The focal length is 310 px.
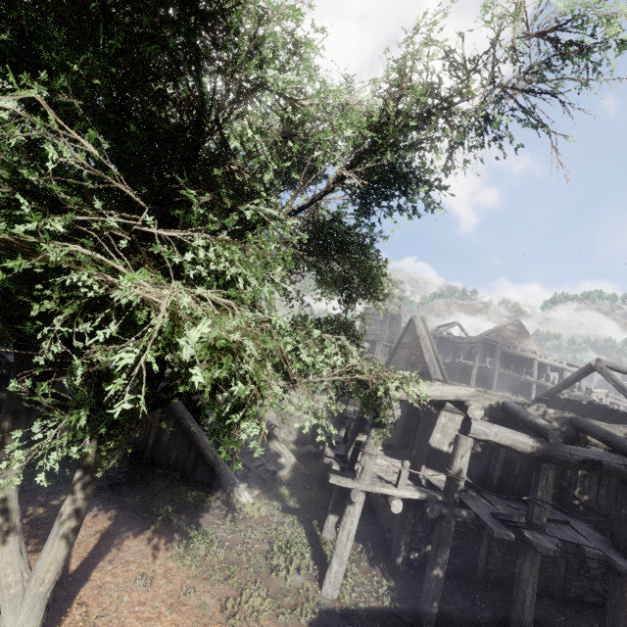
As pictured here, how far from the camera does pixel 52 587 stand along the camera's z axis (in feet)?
16.4

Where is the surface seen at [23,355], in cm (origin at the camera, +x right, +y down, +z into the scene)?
(-408, 58, 440)

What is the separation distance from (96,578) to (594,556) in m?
11.9

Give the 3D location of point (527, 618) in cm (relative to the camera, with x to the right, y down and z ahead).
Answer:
(522, 745, 765)

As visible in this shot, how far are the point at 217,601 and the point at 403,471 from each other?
532 cm

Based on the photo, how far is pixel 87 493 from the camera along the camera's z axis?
516 cm

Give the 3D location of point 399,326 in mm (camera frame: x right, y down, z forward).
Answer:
(10468, 1615, 38281)

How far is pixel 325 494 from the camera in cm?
1280

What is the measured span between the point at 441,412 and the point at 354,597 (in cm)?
579

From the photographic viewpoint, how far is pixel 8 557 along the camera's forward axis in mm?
4785

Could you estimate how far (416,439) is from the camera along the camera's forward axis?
1066 cm

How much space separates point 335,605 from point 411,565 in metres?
3.41

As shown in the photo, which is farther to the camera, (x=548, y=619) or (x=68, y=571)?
(x=548, y=619)

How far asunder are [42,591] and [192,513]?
597 cm

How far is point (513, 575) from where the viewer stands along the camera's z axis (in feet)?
32.1

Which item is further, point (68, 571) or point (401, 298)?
point (401, 298)

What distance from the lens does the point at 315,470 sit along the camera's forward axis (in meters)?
16.4

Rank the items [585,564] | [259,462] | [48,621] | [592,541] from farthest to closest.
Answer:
[259,462], [585,564], [592,541], [48,621]

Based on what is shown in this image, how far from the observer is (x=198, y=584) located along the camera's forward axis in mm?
7543

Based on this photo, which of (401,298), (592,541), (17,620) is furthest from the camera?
(401,298)

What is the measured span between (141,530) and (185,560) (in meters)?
1.88

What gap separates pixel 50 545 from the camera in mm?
4945
